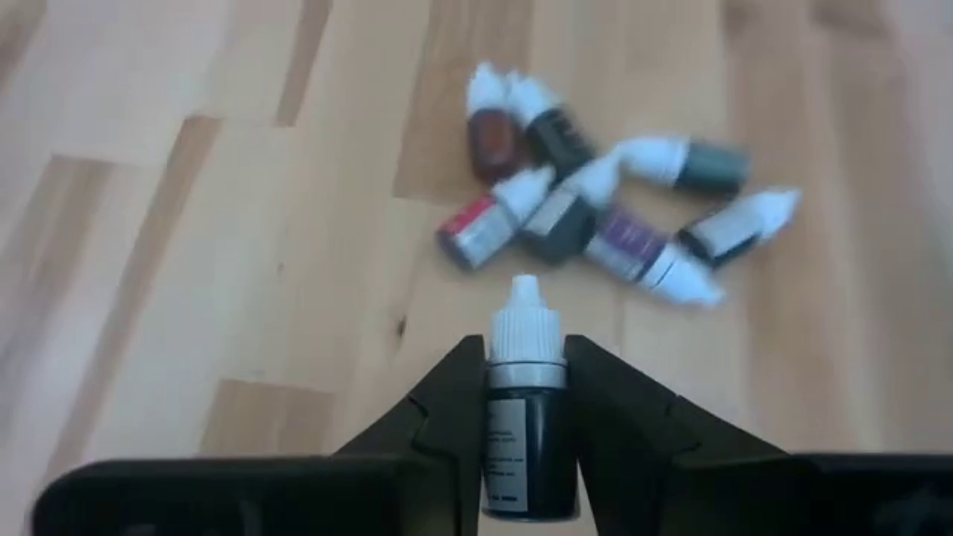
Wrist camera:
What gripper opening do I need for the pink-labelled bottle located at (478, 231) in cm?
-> 1.6cm
